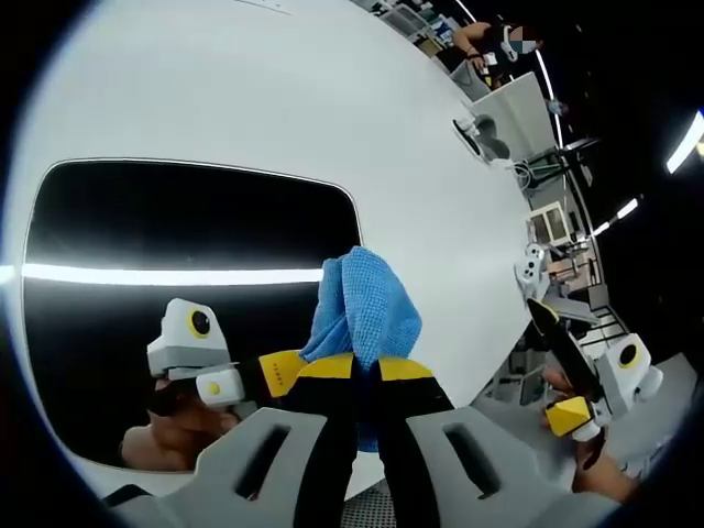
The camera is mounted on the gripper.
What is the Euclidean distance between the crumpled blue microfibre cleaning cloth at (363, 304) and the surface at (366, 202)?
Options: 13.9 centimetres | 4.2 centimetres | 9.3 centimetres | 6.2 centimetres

9.3 centimetres

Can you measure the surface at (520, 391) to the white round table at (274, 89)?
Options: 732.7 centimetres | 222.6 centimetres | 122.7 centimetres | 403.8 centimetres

222.6 centimetres

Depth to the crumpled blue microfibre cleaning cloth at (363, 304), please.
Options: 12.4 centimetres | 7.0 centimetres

12.4 centimetres

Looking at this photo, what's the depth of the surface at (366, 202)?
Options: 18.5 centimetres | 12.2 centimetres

18.5 centimetres

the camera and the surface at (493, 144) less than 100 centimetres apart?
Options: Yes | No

Yes

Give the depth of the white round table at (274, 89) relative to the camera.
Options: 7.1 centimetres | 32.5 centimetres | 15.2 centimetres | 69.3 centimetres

15.2 centimetres

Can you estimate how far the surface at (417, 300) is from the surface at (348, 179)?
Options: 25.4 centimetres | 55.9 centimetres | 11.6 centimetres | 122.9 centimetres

11.6 centimetres

